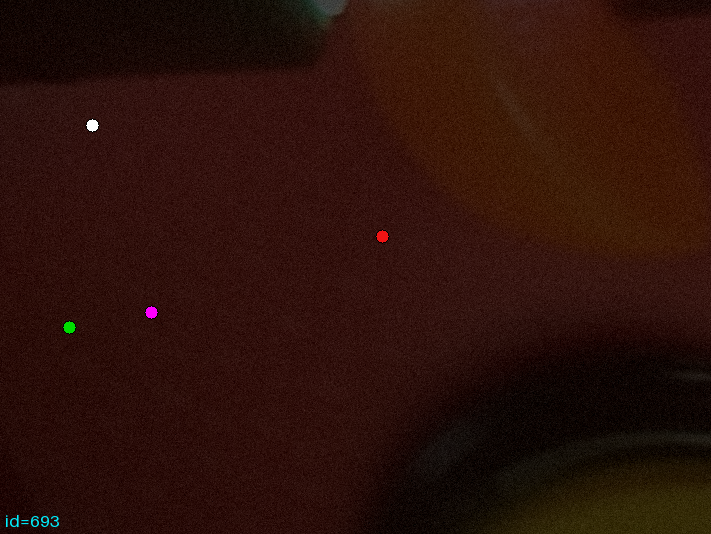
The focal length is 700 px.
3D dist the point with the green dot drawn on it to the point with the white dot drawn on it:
33mm
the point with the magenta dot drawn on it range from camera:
117mm
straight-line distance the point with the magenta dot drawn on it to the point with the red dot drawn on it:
39mm
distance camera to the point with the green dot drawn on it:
120mm
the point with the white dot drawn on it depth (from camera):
117mm
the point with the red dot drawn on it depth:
107mm
